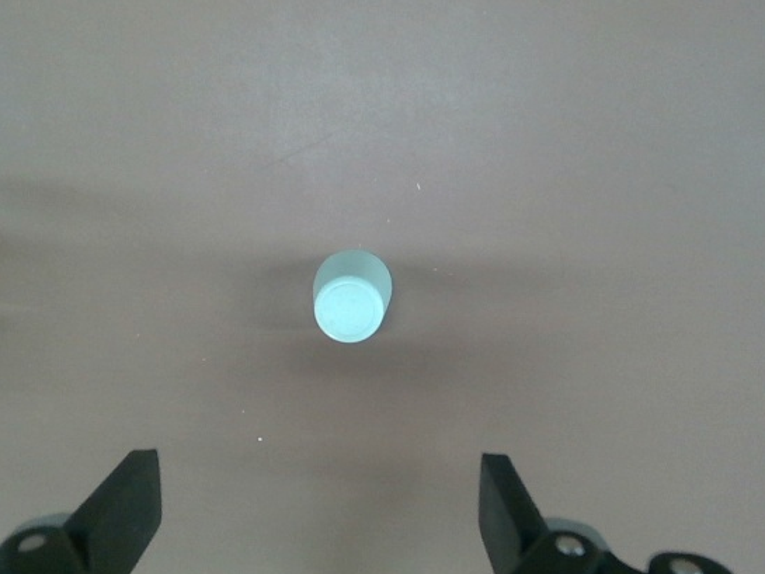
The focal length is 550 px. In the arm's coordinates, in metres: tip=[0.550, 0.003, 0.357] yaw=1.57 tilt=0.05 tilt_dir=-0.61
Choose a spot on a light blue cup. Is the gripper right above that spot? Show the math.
Light blue cup: at (353, 281)
Where the gripper would land: (353, 290)
Gap right in the picture ≈ -0.001 m
Gap up in the picture ≈ 0.007 m
Picture right, in the arm's axes = (cos(yaw), sin(yaw)) = (cos(1.57), sin(1.57)) = (0.001, 1.000)
Picture up, in the arm's axes = (-sin(yaw), cos(yaw)) = (-1.000, 0.001)
Move = gap right · picture right + gap up · picture up = -0.001 · (0.001, 1.000) + 0.007 · (-1.000, 0.001) = (-0.007, -0.001) m
New position = tip + move = (0.550, 0.003) + (-0.007, -0.001) = (0.543, 0.002) m
Length of the move = √((-0.007)² + (-0.001)²) = 0.007 m
Lined up (within 0.02 m)? 0.007 < 0.02, so yes
